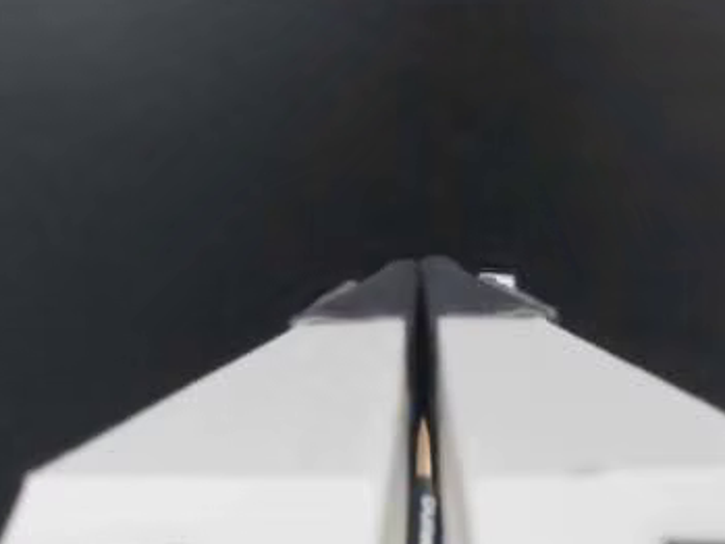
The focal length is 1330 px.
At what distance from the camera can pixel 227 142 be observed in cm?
37.0

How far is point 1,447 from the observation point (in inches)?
13.30

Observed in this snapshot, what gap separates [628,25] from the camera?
380 mm

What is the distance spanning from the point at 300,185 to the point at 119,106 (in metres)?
0.057

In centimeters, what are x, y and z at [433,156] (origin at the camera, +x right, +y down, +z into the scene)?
(2.0, -3.2, 36.6)

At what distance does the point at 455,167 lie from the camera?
1.196 feet

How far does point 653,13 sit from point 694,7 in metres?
0.013

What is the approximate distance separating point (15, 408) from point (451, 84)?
0.147 metres

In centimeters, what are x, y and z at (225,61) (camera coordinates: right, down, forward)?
(-3.9, -6.0, 37.9)

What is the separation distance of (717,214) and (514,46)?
7.6 cm

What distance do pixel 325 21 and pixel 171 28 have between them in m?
0.044

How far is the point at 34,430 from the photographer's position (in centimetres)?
33.9

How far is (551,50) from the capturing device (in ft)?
1.239

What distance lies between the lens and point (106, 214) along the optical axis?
0.363m

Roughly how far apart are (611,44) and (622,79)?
0.039 ft

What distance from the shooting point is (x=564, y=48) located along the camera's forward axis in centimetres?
37.8

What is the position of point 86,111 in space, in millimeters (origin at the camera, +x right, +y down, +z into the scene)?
(-77, -45, 375)

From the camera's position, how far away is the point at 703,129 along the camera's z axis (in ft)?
1.202
